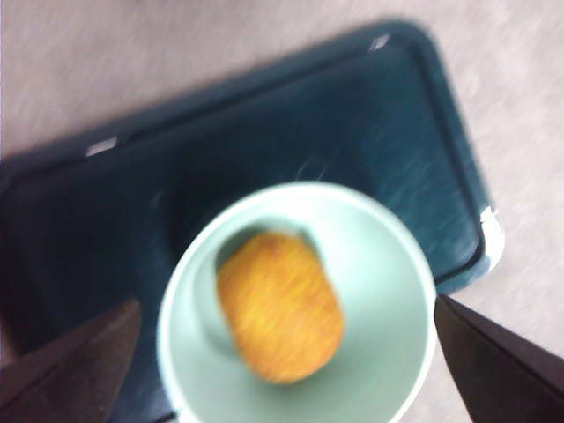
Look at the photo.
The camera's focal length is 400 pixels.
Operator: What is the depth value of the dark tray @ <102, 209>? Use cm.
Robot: 20.9
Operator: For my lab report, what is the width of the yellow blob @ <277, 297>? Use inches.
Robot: 2.1
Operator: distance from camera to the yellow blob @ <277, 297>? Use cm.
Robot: 18.3
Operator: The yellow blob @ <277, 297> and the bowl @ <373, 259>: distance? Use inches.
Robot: 2.1
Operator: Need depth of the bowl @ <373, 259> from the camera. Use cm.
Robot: 19.9
